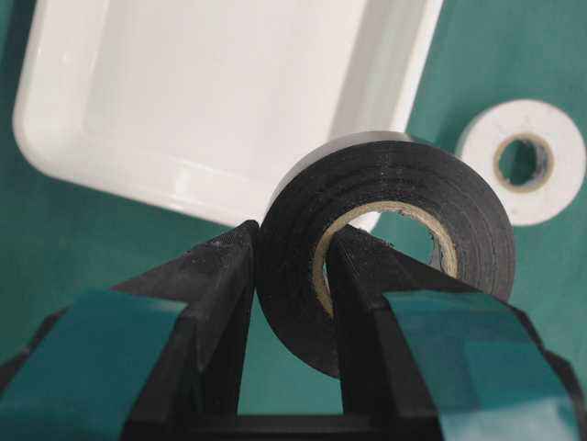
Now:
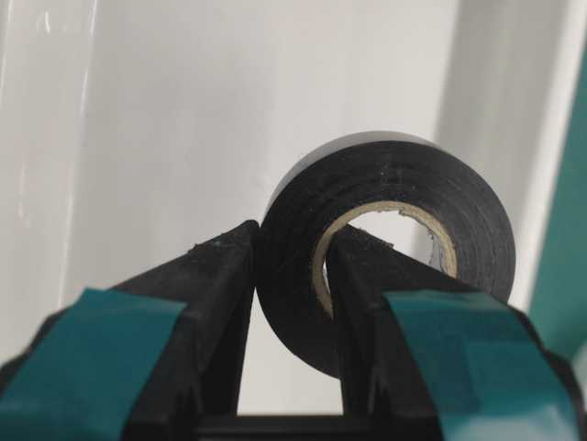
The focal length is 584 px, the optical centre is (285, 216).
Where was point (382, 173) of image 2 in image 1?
moved
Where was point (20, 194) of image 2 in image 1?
out of view
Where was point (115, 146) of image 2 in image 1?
out of view
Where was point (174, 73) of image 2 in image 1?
out of view
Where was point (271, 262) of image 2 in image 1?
moved
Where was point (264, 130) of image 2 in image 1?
out of view
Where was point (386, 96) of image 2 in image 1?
out of view
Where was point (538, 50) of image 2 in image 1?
out of view
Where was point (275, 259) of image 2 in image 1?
moved
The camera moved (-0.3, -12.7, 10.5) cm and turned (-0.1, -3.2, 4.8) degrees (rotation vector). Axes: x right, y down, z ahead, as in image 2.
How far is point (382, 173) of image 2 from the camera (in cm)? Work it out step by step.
Same point in image 1: it moved, so can't triangulate
Depth ≈ 13.4 cm
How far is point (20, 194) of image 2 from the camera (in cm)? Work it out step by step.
Same point in image 1: out of view, so can't triangulate
Depth ≈ 24.5 cm
